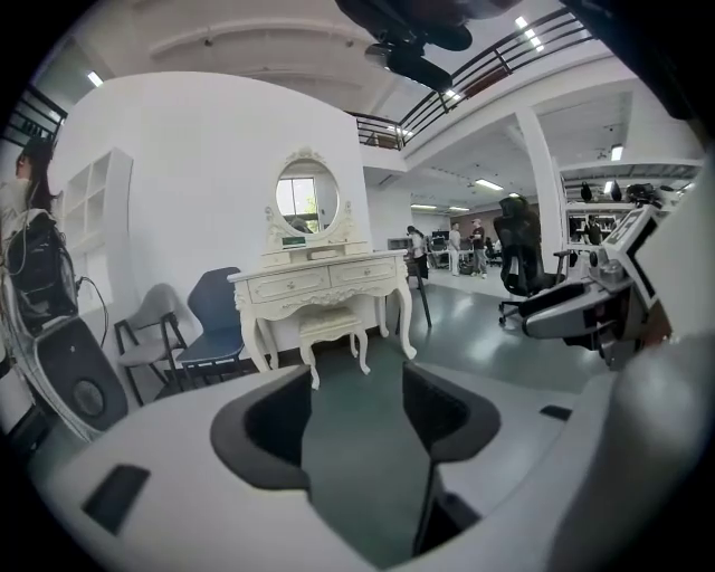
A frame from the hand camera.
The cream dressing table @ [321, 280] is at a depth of 76.1 cm.
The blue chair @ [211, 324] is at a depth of 79.5 cm.
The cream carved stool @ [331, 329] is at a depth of 80.9 cm.
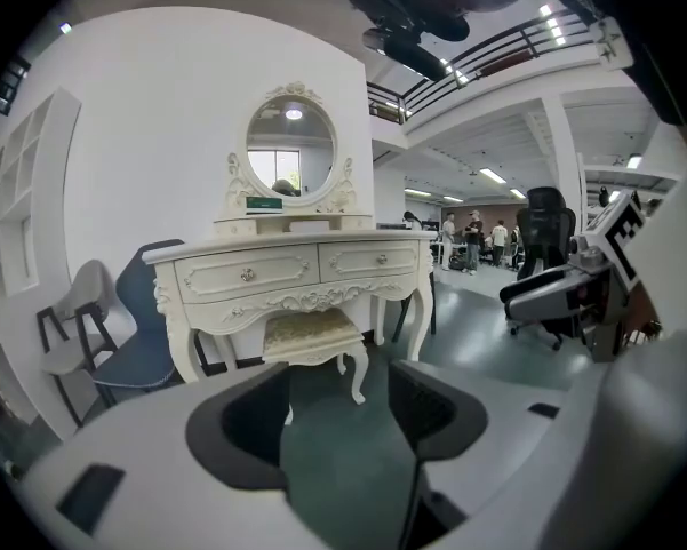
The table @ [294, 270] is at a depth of 43.6 cm.
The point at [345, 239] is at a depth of 47.3 cm.
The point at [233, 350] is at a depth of 72.6 cm.
